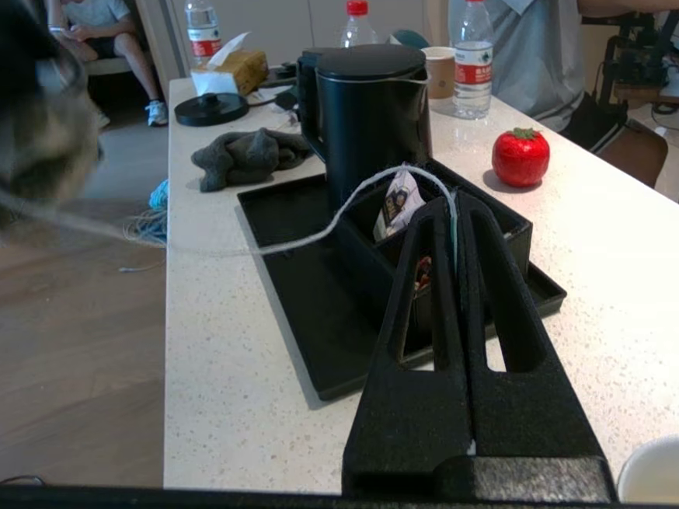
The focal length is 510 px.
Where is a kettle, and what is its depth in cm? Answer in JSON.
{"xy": [361, 82], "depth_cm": 50.6}
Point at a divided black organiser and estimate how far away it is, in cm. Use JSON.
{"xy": [333, 274], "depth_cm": 53.9}
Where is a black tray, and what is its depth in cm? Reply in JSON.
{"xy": [330, 312], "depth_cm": 48.7}
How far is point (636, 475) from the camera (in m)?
0.244
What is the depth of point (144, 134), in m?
3.208
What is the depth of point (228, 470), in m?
0.354
